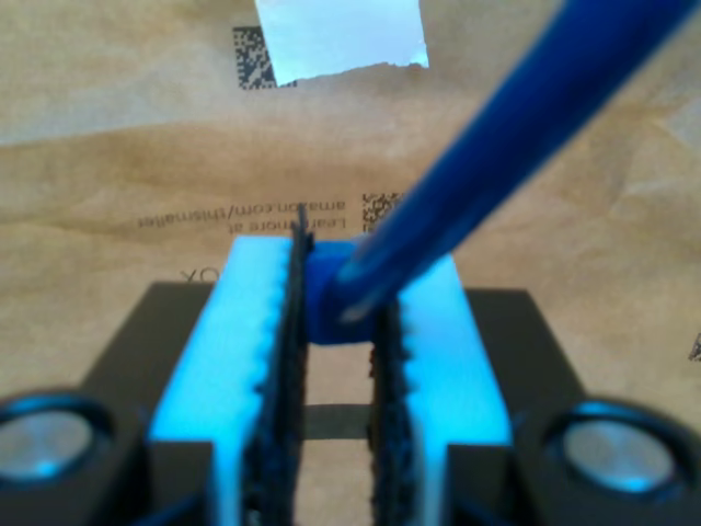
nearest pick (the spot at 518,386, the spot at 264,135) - The spot at 518,386.
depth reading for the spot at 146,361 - 0.08m.
